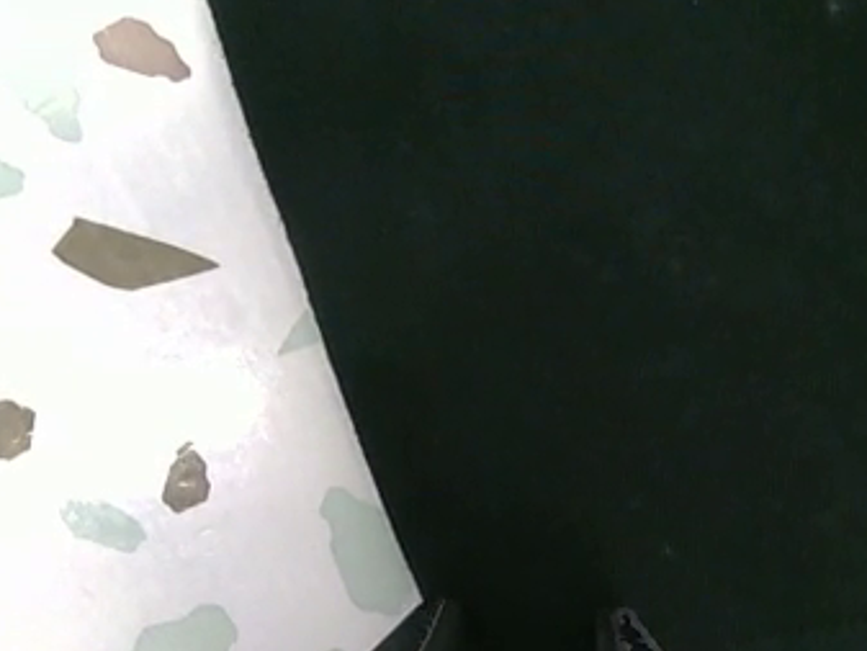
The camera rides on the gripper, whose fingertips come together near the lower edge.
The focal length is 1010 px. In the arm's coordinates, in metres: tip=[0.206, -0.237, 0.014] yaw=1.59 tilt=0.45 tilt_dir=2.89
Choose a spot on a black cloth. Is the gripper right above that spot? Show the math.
Black cloth: at (842, 256)
Spot straight below the gripper: (522, 596)
Error right in the picture ≈ 0.047 m
Error up in the picture ≈ 0.051 m
Picture right, in the arm's axes = (cos(yaw), sin(yaw)) = (cos(1.59), sin(1.59)) = (-0.019, 1.000)
Picture up, in the arm's axes = (-sin(yaw), cos(yaw)) = (-1.000, -0.019)
Move = error right * picture right + error up * picture up = 0.047 * (-0.019, 1.000) + 0.051 * (-1.000, -0.019) = (-0.052, 0.046) m
New position = tip + move = (0.206, -0.237) + (-0.052, 0.046) = (0.154, -0.191) m
Length of the move = sqrt((-0.052)^2 + 0.046^2) = 0.069 m
Lined up (within 0.02 m)? 0.069 >= 0.02, so no
